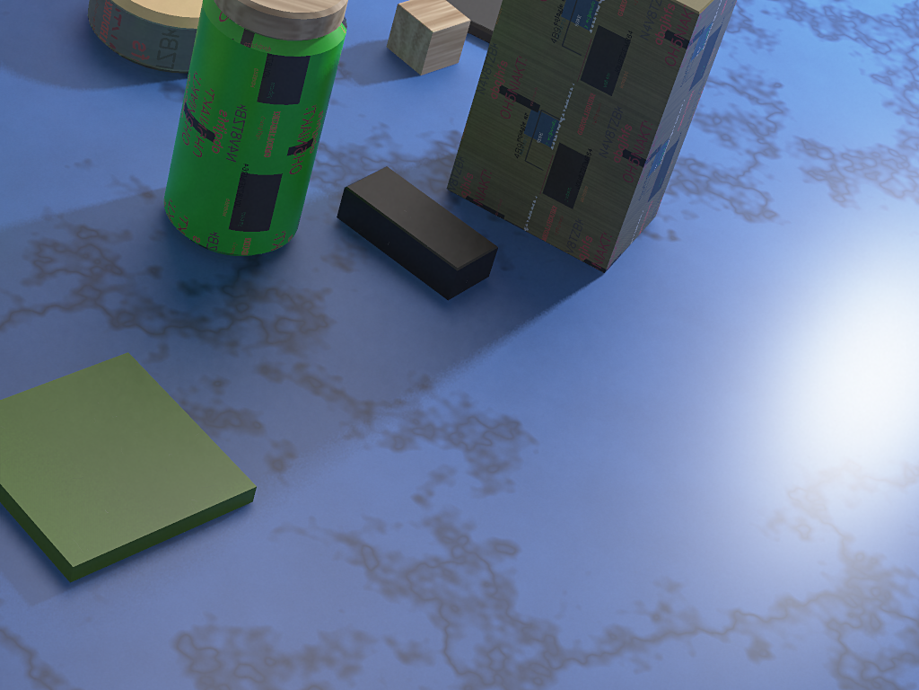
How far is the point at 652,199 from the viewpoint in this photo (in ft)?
3.750

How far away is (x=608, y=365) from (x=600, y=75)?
0.138 meters

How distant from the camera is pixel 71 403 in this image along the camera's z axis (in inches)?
37.54

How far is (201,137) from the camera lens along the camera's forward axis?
1.026m

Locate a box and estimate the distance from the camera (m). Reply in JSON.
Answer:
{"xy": [416, 233], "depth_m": 1.082}

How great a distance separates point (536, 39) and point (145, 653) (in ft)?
1.217

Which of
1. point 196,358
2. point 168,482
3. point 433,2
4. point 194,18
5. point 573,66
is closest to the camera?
point 168,482

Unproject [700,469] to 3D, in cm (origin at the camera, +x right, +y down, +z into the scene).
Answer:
(11.1, 5.7, 103.4)

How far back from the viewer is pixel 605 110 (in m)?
1.078

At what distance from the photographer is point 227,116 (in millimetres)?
1011

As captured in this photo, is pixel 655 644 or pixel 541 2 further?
pixel 541 2

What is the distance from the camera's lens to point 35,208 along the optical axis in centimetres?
105.9

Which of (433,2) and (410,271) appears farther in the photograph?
(433,2)

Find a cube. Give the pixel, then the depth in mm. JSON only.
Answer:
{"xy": [428, 34], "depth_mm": 1206}

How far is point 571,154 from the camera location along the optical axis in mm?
1100

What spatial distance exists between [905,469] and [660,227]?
0.624 ft

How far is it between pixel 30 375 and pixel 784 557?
343 millimetres

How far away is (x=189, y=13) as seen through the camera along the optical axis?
1.150m

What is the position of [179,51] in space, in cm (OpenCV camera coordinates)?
(-14.4, -15.1, 115.5)
